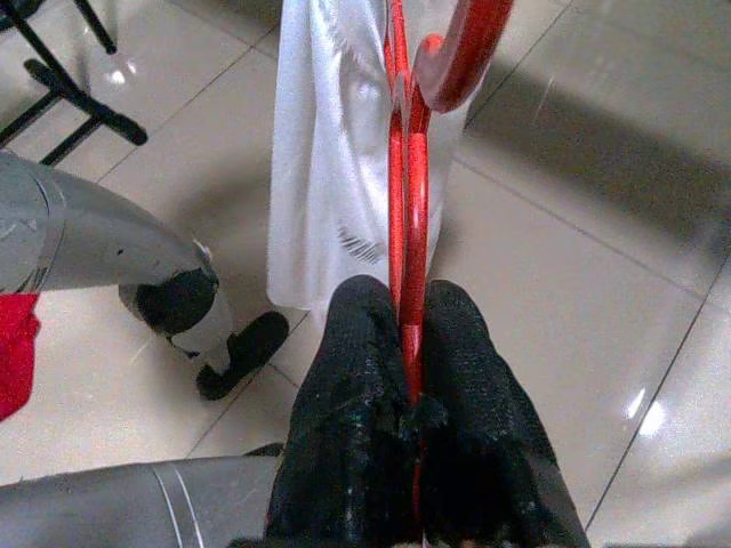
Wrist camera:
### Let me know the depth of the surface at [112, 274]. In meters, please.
0.381

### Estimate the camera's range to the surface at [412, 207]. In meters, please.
0.085

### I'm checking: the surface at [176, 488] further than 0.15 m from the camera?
yep

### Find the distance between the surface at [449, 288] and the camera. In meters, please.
0.086

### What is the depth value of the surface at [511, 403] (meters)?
0.063

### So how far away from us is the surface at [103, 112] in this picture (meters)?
1.012

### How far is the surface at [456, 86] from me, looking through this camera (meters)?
0.063

